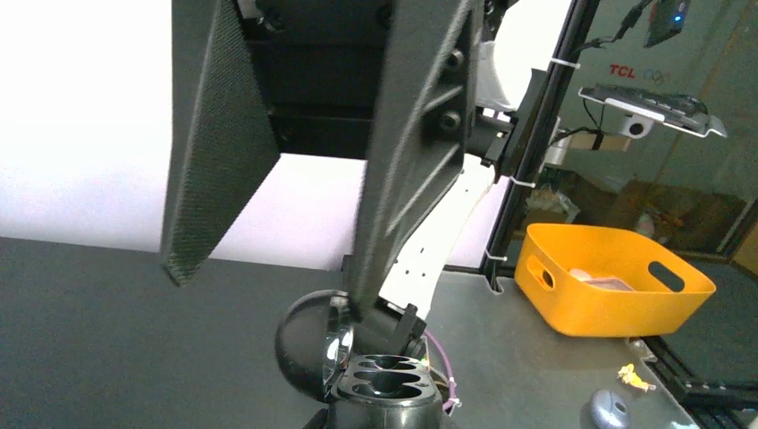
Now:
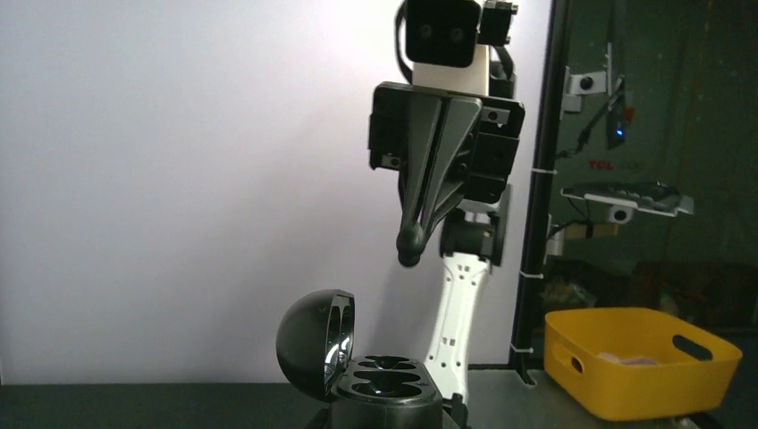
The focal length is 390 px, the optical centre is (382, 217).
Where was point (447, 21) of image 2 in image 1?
moved
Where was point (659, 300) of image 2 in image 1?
[638, 219]
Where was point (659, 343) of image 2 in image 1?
[634, 267]
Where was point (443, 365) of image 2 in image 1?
[405, 270]
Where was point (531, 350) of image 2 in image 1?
[505, 258]
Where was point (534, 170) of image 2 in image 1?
[554, 60]
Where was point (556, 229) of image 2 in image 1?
[562, 135]
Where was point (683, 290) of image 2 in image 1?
[664, 213]
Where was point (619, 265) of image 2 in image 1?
[609, 181]
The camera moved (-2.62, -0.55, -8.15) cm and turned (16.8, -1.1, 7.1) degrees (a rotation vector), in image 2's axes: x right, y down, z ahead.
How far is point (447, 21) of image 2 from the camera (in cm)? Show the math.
In image 1: it moved, so can't triangulate
Depth ≈ 21.8 cm
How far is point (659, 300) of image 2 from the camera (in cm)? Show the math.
In image 1: (638, 219)
Lens distortion: small
Corrected for the turn = (638, 219) rotated by (-16.8, 1.1, -7.1) degrees = (663, 303)
Disparity in x = 663 - 659 = 4 px, too small to triangulate
Depth ≈ 296.0 cm
